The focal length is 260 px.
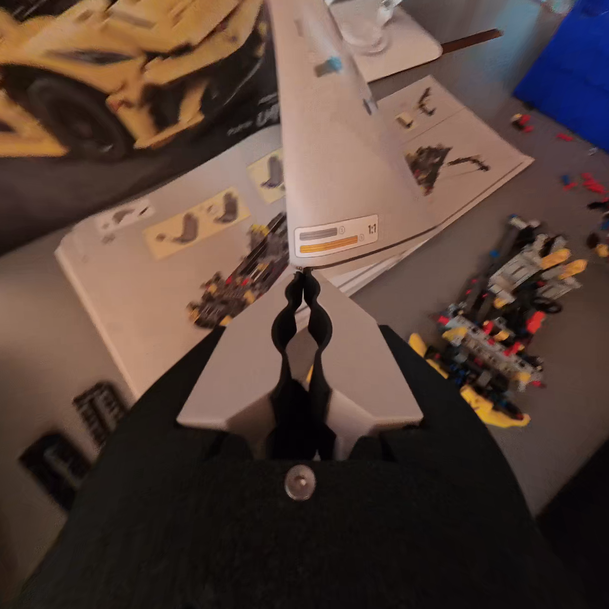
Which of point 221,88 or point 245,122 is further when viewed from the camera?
point 245,122

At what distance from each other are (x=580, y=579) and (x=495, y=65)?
24.75 inches

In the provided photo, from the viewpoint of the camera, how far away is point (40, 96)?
0.167 m

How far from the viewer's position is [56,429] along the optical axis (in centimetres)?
19.3

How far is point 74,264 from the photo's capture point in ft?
0.761

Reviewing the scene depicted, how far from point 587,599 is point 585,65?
549 millimetres

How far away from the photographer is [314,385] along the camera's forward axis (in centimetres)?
8.9

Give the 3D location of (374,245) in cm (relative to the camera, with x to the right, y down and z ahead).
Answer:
(4.5, -3.8, 16.4)

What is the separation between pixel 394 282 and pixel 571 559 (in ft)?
0.805

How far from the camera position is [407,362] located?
0.082 metres

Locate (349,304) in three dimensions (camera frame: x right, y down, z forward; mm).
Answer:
(19, 0, 108)

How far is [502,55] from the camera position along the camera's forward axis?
16.46 inches

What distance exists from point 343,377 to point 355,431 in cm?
1.5

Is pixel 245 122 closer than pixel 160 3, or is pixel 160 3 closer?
pixel 160 3

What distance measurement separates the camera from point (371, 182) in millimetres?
163

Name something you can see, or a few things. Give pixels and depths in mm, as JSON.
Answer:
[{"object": "blue bin", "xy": [576, 66], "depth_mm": 326}, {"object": "open instruction booklet", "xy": [148, 280], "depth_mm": 235}]

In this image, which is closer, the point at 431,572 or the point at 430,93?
the point at 431,572

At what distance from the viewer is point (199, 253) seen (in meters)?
0.248
